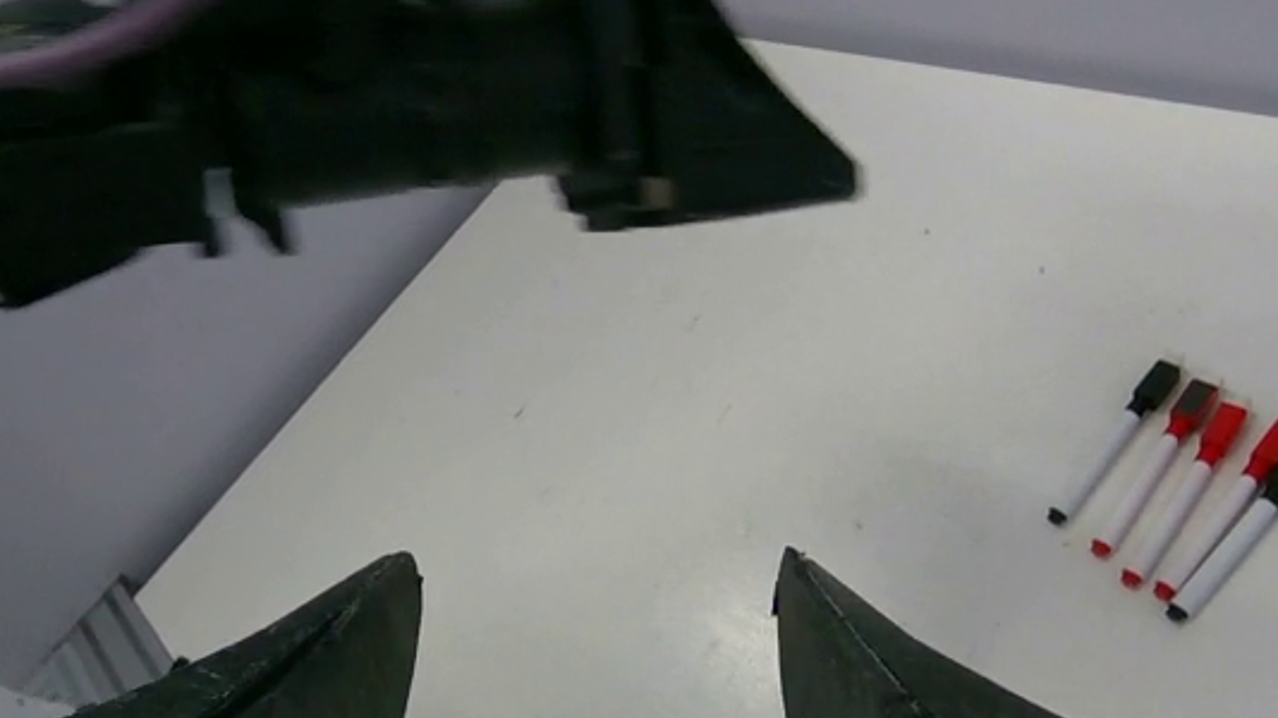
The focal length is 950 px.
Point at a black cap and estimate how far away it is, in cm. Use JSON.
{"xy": [1164, 376], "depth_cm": 48.6}
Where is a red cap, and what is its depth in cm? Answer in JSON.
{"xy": [1274, 443], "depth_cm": 44.3}
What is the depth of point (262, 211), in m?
0.282
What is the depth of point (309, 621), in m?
0.111
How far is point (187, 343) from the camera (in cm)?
76.6
